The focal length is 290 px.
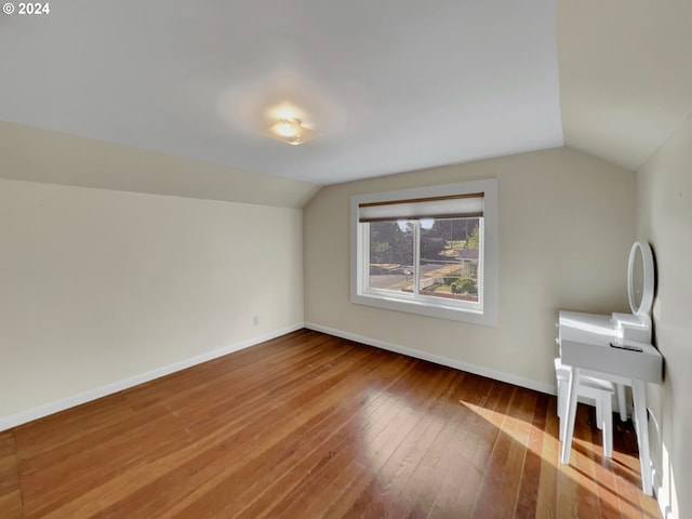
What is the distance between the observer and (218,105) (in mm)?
1684

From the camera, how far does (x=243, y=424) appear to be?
228cm

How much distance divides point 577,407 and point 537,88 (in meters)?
2.56

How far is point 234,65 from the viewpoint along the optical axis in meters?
1.29

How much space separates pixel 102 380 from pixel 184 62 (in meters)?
2.89

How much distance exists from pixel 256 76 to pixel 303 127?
0.65 meters

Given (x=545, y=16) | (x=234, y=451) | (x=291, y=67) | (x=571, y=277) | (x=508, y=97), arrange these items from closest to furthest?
(x=545, y=16) < (x=291, y=67) < (x=508, y=97) < (x=234, y=451) < (x=571, y=277)

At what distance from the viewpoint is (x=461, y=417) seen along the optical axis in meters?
2.31

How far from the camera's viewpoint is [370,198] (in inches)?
147

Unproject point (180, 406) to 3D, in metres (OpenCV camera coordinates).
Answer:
(-1.45, 1.28, 2.53)

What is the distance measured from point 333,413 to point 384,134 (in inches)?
89.3

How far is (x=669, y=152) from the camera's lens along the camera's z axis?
1.45 metres

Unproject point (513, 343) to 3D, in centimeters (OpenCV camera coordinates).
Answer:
(162, 81, 280)

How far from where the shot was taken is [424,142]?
2367 mm

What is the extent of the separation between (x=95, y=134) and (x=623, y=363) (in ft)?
12.1

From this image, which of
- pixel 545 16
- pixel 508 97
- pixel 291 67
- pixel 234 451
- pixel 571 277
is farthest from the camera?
pixel 571 277

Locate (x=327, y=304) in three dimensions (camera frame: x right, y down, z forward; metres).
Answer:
(-0.29, 0.68, 4.37)

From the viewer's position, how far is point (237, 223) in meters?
3.75

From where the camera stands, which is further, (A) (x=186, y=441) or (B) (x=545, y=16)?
(A) (x=186, y=441)

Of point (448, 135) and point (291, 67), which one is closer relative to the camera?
point (291, 67)

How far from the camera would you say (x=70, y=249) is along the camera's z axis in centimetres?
250

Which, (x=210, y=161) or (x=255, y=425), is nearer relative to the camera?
(x=255, y=425)

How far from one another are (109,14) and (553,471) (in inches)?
122
